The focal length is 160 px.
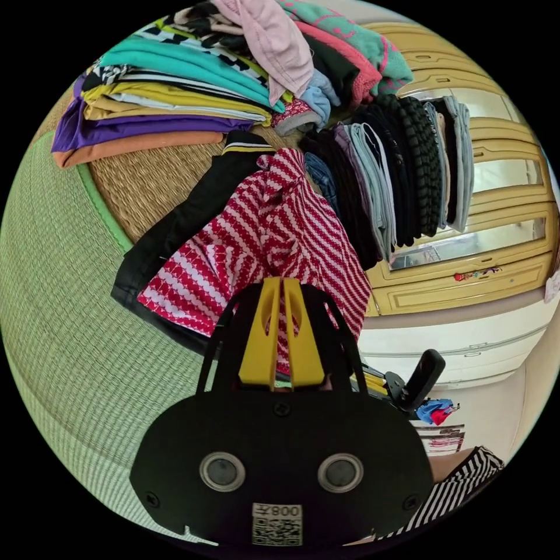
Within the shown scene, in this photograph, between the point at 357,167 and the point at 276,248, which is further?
the point at 357,167

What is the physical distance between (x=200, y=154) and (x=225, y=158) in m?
0.067

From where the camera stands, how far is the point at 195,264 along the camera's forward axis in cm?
13.6

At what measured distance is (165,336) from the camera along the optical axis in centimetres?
14.4

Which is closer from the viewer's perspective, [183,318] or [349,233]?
[183,318]

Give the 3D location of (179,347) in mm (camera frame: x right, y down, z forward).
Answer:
(-112, 67, 152)

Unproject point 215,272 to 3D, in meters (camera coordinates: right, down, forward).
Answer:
(-0.064, -0.013, 0.150)

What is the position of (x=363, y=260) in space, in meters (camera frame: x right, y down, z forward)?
(0.263, -0.083, 0.498)

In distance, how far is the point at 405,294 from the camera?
3.488 feet

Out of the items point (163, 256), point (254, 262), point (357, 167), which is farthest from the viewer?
point (357, 167)

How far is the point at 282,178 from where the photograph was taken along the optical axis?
0.196 m

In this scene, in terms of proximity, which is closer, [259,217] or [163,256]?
[163,256]

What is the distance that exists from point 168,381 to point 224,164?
0.893ft

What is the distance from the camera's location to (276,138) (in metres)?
0.319

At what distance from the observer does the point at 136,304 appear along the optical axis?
4.56 inches

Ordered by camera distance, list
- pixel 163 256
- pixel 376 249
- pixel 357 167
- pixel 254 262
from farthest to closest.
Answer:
1. pixel 376 249
2. pixel 357 167
3. pixel 254 262
4. pixel 163 256

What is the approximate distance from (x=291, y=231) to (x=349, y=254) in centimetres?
19.0

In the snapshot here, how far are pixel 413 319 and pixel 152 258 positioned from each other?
1.649 m

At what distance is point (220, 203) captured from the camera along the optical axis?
0.579 feet

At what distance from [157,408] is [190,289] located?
0.144 meters

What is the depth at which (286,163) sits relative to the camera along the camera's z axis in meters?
0.194

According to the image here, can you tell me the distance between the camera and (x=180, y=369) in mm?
147
